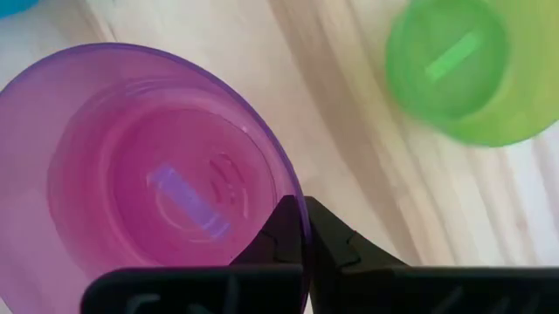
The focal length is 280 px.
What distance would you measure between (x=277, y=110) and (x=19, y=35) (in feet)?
0.589

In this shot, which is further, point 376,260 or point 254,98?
point 254,98

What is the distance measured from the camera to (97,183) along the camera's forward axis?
14.5 cm

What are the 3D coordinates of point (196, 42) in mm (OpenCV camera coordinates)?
(-56, -81, 196)

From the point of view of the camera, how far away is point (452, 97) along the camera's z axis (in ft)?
0.695

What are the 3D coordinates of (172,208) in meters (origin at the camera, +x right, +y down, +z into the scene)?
(-0.055, 0.026, 0.148)

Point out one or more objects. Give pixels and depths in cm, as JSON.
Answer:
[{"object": "purple bowl", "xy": [166, 182], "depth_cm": 14.7}]

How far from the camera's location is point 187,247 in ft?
0.486

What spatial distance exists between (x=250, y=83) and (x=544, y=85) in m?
0.218

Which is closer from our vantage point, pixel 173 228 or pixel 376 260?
pixel 376 260

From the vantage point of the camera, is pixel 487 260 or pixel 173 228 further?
pixel 487 260

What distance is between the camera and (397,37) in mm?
203

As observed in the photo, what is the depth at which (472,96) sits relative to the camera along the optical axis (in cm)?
21.3

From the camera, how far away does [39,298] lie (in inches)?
8.05

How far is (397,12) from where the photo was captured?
0.202 meters

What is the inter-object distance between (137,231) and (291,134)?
0.390ft

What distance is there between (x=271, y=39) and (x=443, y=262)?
0.227m

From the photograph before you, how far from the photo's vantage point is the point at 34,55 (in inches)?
7.48
